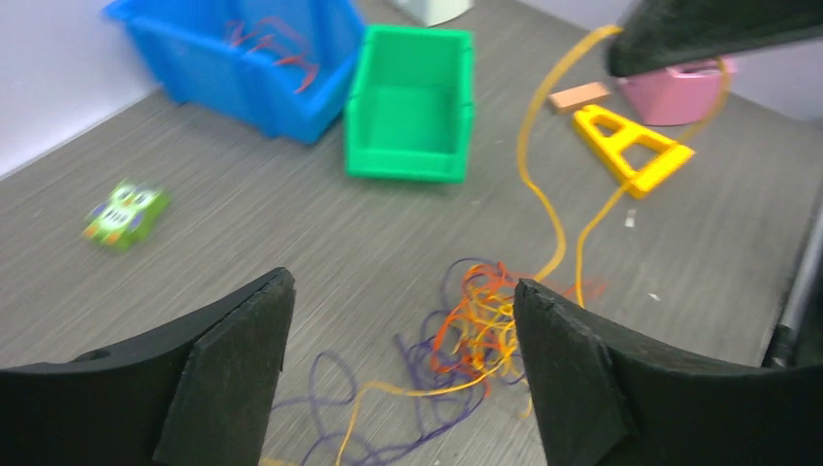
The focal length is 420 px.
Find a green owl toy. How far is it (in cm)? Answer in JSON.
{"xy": [121, 218], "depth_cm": 40.6}
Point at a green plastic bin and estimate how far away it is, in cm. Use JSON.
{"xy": [410, 106], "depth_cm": 52.2}
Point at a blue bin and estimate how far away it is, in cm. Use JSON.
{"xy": [215, 75], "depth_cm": 44.1}
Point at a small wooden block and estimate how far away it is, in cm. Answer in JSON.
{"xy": [576, 97], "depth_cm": 52.3}
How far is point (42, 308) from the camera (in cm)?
37.5
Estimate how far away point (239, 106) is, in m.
0.473
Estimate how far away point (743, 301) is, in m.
0.395
